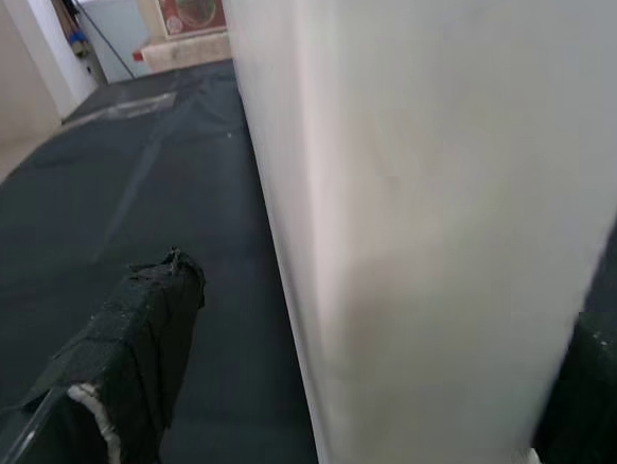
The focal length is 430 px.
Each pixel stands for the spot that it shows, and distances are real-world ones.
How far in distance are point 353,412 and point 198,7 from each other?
1.06m

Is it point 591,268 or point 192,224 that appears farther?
point 192,224

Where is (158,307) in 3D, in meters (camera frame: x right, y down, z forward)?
(-0.025, 0.013, 0.073)

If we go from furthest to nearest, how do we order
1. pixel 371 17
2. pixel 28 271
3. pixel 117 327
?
pixel 28 271 > pixel 117 327 > pixel 371 17

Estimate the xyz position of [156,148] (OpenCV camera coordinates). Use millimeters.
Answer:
(-148, -81, 415)

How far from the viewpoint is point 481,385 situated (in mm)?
63

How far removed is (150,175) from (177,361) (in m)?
0.31

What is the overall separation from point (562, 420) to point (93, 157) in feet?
1.47

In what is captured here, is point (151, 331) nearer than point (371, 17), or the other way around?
point (371, 17)

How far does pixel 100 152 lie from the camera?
0.43m

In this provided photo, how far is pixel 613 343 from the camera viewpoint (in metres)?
0.06

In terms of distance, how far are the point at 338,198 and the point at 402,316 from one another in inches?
0.70

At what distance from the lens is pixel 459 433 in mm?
68

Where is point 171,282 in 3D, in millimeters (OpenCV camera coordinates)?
(-26, 10, 80)

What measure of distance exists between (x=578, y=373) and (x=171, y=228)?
10.11 inches

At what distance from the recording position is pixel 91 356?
0.06 metres

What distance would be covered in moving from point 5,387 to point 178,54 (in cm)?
90.8

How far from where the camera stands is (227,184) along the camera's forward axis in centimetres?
32.4

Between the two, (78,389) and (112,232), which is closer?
(78,389)

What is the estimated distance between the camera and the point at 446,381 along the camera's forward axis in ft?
0.20

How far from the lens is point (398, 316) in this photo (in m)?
0.06

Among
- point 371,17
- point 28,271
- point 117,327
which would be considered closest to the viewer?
point 371,17

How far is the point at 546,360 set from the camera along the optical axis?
0.06 m
